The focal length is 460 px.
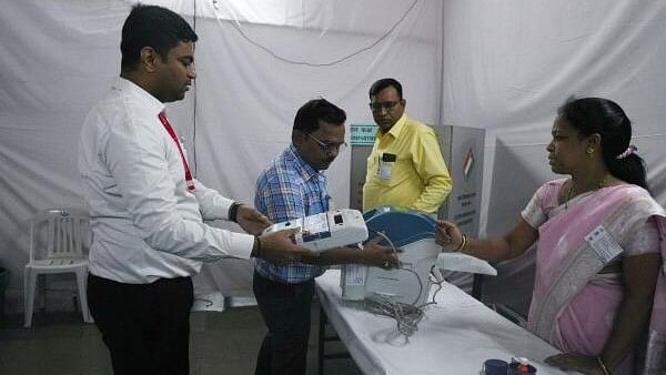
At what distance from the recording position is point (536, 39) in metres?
2.57

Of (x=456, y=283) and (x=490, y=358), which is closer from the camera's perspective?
(x=490, y=358)

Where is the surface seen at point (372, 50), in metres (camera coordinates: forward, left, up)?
(3.66, -0.31, 1.09)

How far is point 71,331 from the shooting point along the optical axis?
2984 millimetres

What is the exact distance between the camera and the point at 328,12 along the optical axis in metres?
3.57

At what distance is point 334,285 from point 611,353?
0.95 meters

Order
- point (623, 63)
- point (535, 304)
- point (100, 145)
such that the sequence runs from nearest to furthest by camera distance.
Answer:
point (100, 145), point (535, 304), point (623, 63)

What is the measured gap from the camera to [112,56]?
3252 mm

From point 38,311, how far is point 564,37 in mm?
3763

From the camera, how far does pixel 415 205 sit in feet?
8.55

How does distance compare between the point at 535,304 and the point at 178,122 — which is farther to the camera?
the point at 178,122

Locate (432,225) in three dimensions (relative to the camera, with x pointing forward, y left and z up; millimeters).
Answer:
(1438, -311, -120)

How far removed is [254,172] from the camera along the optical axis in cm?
356

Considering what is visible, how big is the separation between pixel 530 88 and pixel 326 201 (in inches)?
63.0

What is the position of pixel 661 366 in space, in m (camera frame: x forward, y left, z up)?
(1.26, -0.90, -0.49)

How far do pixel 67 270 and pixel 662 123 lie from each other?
3301 millimetres

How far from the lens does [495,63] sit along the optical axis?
9.87ft

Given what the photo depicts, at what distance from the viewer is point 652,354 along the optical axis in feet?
4.09

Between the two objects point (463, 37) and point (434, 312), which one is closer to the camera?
point (434, 312)

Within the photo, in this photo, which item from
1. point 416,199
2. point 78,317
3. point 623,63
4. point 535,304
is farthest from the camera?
point 78,317

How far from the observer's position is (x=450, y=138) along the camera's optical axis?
2.85 meters

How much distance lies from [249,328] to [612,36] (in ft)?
8.77

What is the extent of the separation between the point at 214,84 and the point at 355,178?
4.15ft
